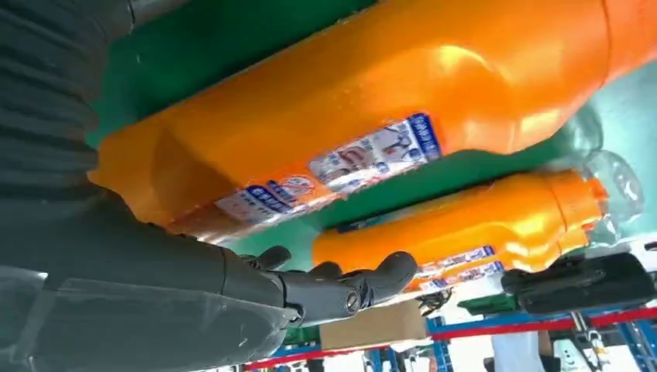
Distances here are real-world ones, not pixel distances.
**How far from the spot at pixel (175, 101) is the spot at pixel (431, 179)?**
214 millimeters

**Is it the spot at pixel (471, 329) or the spot at pixel (423, 335) that's closer to the camera?**
the spot at pixel (423, 335)

**Find the distance between the spot at pixel (175, 101) and the camera.**
175 millimeters

**What's the depth of the spot at pixel (486, 208) in this frame?**
288 millimeters

**How far away from the viewer does the spot at pixel (431, 179) sit?**
298 millimeters

**In this picture, how far from the camera is the spot at pixel (541, 310)?**
760 millimeters

**Range to the spot at pixel (338, 15)?**
143 millimeters

